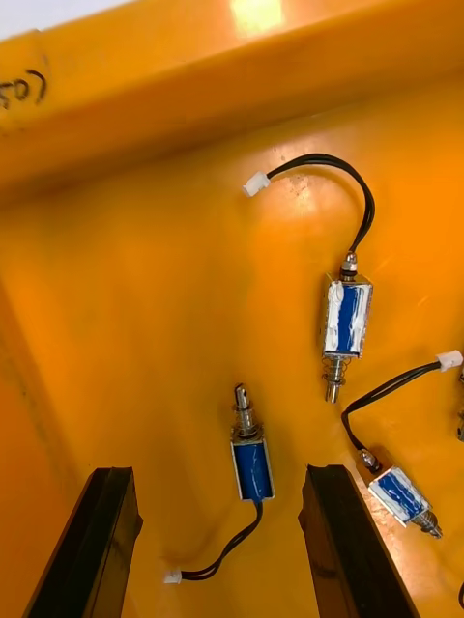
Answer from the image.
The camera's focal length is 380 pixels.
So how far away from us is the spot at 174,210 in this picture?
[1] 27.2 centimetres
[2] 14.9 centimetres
2
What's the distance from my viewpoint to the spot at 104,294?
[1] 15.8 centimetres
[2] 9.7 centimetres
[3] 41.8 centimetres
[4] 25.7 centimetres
1
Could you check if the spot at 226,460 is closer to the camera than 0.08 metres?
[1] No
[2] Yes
1
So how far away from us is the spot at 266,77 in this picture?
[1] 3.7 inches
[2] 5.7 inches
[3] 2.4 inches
1
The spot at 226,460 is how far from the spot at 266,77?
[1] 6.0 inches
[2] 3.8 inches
1
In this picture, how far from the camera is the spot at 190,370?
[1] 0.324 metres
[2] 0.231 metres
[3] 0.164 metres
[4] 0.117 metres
3
